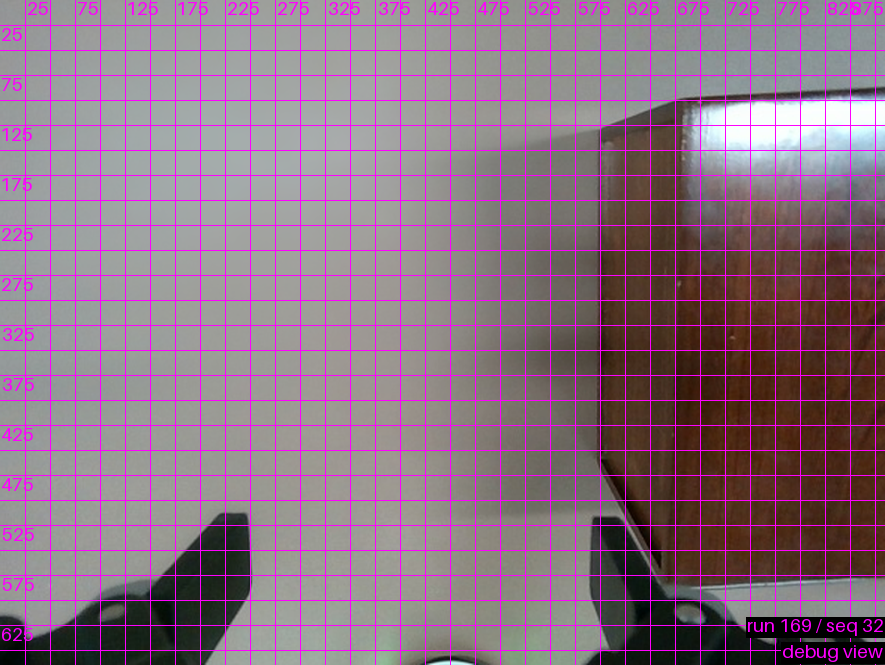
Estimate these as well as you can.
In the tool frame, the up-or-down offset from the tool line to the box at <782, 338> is 36 mm up.
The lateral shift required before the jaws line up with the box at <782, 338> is 227 mm right.
